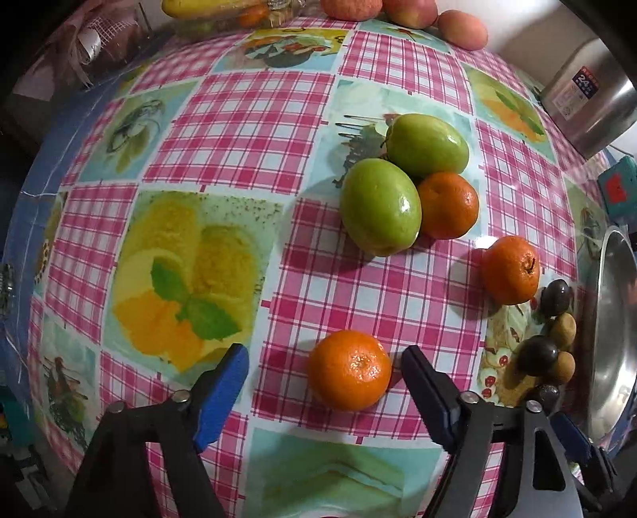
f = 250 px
depth reading for the worktop at pixel (x=238, y=119) (centimeters): 14
depth of pixel (x=304, y=297) (centimeters): 13
range to the mandarin at pixel (x=349, y=369) (centimeters): 9
pixel (x=271, y=257)/pixel (x=344, y=205) closer to camera: pixel (x=344, y=205)
pixel (x=250, y=310) camera distance (centimeters): 12
more distant of pixel (x=362, y=214) / pixel (x=185, y=169): pixel (x=185, y=169)
Euclidean distance the worktop at pixel (x=238, y=119) to the mandarin at pixel (x=349, y=369) (centimeters): 18
estimated depth of pixel (x=318, y=246) (centimeters): 13
